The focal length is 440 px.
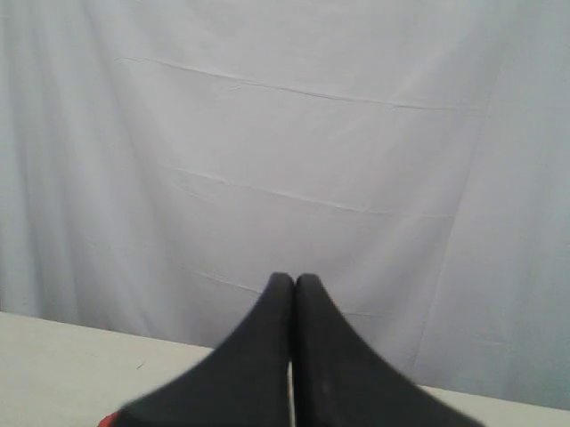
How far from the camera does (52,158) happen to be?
1164 mm

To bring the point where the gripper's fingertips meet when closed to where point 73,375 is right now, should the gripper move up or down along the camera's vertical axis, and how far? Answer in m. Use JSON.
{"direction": "down", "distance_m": 0.257}

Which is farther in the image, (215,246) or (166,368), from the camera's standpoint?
(215,246)

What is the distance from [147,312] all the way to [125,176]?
1.301 feet

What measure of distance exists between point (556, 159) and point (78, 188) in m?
1.137

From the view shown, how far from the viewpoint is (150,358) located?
2.495 feet

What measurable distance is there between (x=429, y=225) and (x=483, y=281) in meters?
0.179

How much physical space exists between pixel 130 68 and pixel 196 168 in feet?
0.921

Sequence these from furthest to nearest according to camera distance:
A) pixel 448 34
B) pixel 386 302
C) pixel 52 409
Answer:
pixel 386 302
pixel 448 34
pixel 52 409

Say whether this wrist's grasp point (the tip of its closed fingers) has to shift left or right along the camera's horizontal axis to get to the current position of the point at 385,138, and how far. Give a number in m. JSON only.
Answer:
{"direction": "right", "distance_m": 0.226}

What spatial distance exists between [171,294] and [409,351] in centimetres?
64.3

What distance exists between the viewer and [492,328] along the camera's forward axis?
104.4 cm

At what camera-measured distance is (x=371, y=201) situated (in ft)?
3.386

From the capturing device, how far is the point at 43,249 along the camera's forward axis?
1.260 meters

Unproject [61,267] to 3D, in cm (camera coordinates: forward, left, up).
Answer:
(126.7, 63.5, -20.4)

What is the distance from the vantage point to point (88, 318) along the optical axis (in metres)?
1.300

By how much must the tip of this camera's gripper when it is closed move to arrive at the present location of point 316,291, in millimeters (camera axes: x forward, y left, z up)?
(-15, -6, 11)

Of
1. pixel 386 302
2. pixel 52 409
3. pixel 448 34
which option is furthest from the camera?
pixel 386 302

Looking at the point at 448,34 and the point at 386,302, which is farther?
the point at 386,302

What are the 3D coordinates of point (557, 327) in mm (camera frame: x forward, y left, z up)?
(1002, -620, -298)

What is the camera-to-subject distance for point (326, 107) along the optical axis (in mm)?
997

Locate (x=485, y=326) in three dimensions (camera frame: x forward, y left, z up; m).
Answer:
(1.046, -0.477, -0.307)

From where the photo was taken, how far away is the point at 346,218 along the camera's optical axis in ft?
3.467

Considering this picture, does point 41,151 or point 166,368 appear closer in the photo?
point 166,368

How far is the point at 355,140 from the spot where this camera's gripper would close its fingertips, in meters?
0.912

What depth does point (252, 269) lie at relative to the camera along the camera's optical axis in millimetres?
1145

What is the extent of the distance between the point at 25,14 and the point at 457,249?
1.165 metres
